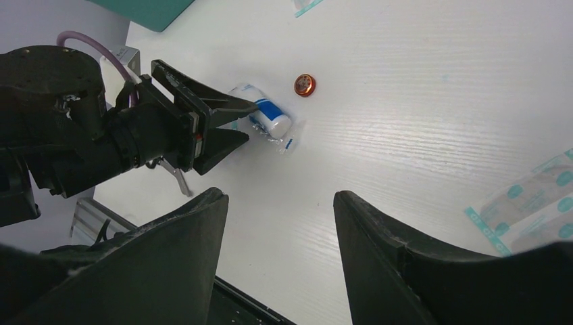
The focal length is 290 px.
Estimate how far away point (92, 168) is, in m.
0.246
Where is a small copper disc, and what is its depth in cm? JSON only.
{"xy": [305, 84], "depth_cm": 34.2}
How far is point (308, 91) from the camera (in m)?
0.339
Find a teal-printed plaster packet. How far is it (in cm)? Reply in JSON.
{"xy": [521, 218], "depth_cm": 22.4}
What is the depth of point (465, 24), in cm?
26.0
